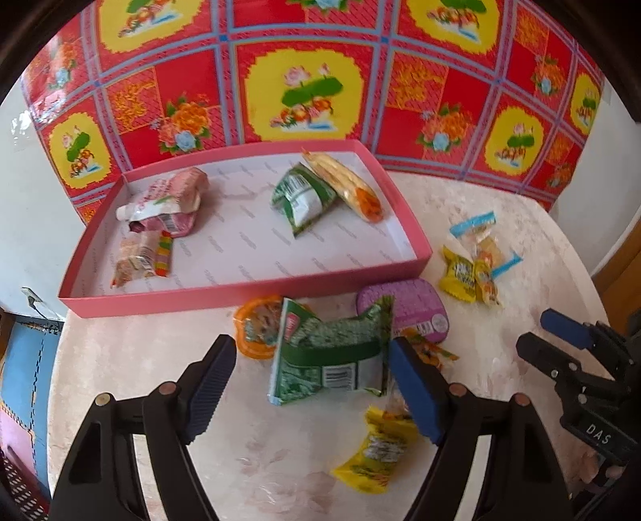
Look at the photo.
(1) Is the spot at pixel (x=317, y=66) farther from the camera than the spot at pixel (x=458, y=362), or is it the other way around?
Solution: spot at pixel (x=317, y=66)
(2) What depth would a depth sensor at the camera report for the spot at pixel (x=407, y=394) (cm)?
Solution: 8.4
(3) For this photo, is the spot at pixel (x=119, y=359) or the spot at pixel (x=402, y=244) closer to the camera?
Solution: spot at pixel (x=119, y=359)
